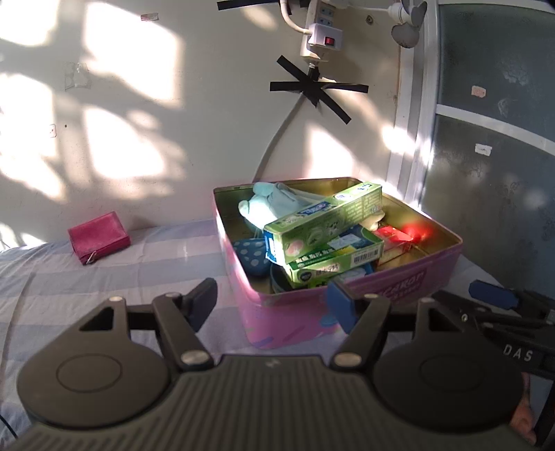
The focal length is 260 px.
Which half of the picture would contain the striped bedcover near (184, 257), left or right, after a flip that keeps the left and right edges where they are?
left
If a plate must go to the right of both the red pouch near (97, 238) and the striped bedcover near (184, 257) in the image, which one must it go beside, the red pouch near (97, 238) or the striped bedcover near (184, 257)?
the striped bedcover
